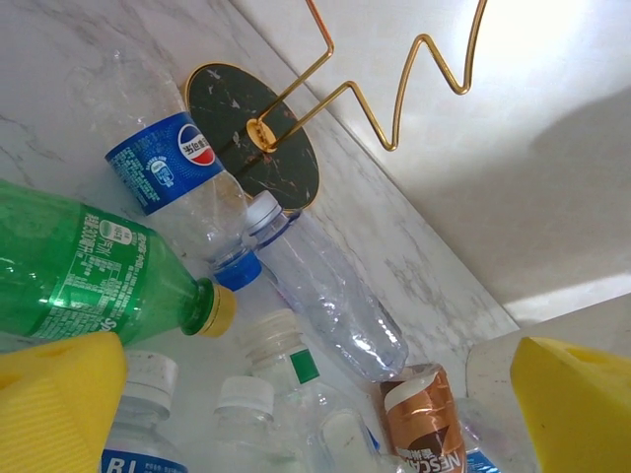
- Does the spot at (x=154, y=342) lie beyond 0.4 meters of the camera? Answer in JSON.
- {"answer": false}
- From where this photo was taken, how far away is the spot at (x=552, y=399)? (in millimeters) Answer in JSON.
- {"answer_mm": 82}
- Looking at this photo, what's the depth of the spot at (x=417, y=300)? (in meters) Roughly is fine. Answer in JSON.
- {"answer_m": 0.49}
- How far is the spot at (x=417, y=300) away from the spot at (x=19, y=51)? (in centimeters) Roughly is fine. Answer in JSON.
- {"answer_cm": 45}
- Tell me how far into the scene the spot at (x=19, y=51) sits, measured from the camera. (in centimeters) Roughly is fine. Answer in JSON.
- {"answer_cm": 23}
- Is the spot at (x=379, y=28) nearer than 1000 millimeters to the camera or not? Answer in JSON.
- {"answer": true}
